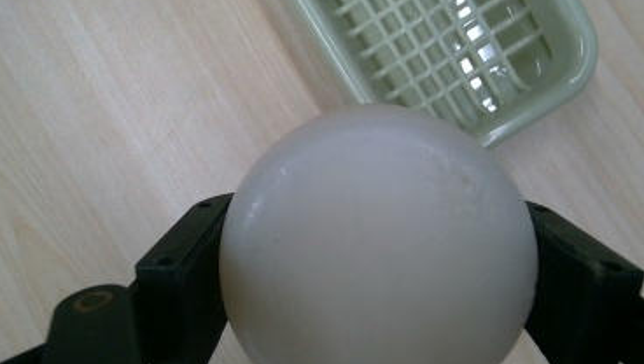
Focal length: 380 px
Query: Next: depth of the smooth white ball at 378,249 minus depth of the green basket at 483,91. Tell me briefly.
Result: Estimated -8.4 centimetres.
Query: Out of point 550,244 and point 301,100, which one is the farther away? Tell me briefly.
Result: Point 301,100 is deeper.
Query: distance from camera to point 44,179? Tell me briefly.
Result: Point 44,179 sits about 18.1 centimetres away.
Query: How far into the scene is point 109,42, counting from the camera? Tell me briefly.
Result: Around 17.4 centimetres.
